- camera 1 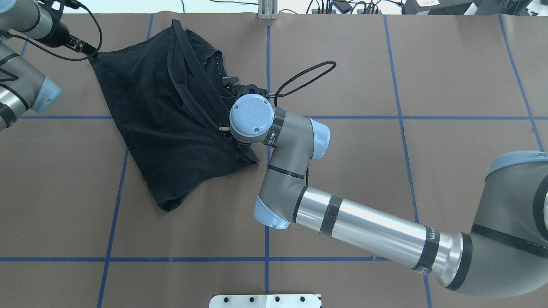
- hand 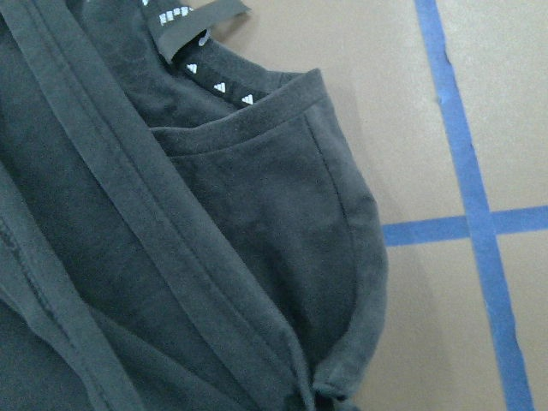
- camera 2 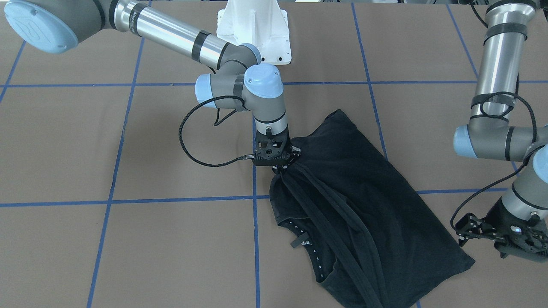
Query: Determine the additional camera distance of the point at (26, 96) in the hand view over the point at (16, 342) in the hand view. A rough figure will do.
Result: about 4cm
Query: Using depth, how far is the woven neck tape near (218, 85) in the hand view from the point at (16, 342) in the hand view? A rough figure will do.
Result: about 16cm
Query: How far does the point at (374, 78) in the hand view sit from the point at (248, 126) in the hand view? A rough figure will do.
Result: about 7cm
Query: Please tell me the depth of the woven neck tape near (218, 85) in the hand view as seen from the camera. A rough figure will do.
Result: about 20cm
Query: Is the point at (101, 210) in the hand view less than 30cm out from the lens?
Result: yes
